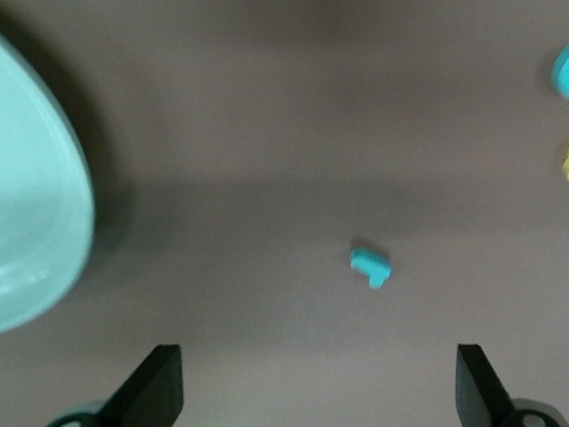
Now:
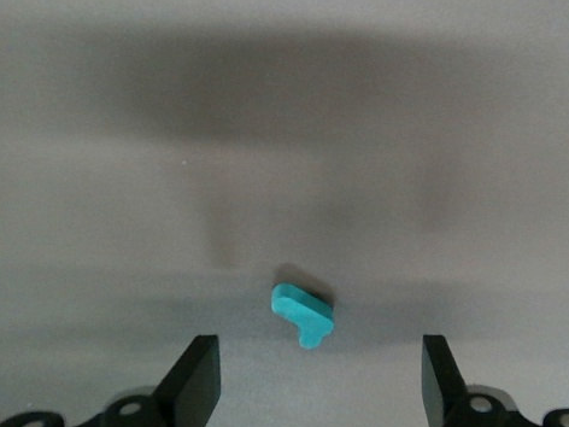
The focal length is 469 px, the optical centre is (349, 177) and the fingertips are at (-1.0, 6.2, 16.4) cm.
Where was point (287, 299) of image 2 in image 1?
[359, 259]
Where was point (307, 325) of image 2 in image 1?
[373, 274]
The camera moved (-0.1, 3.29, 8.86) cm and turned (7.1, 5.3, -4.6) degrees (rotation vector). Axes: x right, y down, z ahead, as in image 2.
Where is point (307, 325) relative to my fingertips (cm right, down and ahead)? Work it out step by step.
Match in image 1: (373, 274)
Lens distortion: small, but the parallax is too slight for a reliable depth
Depth by eye ≈ 16.8 cm
Right of the camera = (x − centre x) × depth ÷ focal length = (307 − 349) × 16.8 ÷ 469 = -1.5 cm
Down from the camera = (y − centre y) × depth ÷ focal length = (325 − 177) × 16.8 ÷ 469 = 5.3 cm
Offset = (right, down, depth) − fingertips = (-1.5, 5.3, 16.8) − (-1.0, 6.2, 16.4) = (-0.5, -0.9, 0.4) cm
If I closed now, would that point be between the fingertips? yes
